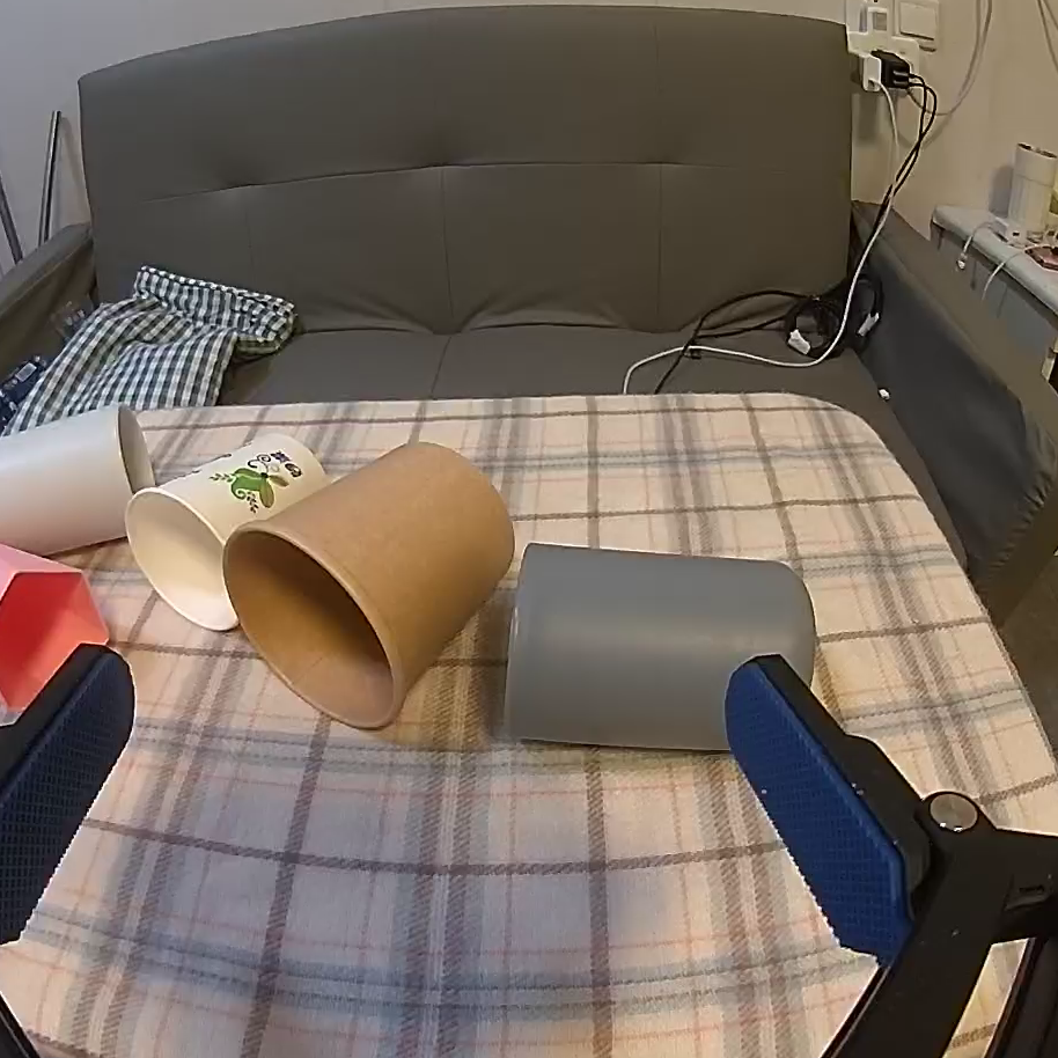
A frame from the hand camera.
- With pixel columns counted from the left edge, is the centre column minus the white cup at (178, 524)'s column positive or negative?
- Positive.
- Would nudging the camera leftward bring the white cup at (178, 524) closer to the middle of the view?
- Yes.
- If a hook dragged the brown paper cup at (352, 587) horizontally until it reached the nearer side edge of the picture, would it move right or left?
- Left.
- For a narrow frame that holds only half the photo, right or left, which half should go in so the brown paper cup at (352, 587) is included?
- Left.
